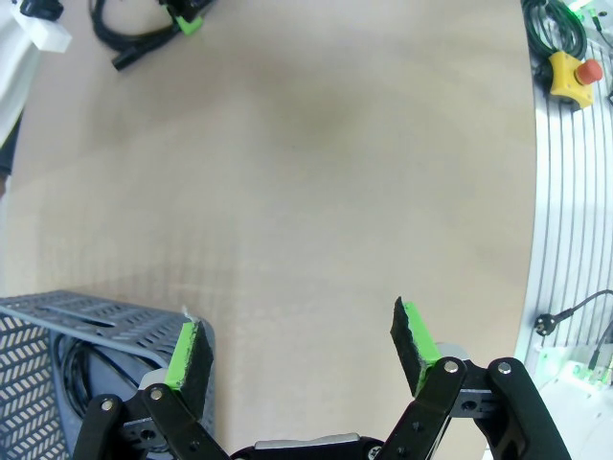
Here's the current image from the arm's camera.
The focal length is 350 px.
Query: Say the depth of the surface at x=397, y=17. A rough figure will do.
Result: 308 mm.
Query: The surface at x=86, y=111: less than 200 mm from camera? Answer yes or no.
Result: No.
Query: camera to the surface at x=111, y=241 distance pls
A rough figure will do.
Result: I'd say 310 mm.
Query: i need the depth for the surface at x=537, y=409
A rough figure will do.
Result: About 69 mm.
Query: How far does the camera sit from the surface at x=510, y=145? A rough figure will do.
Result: About 310 mm from the camera.
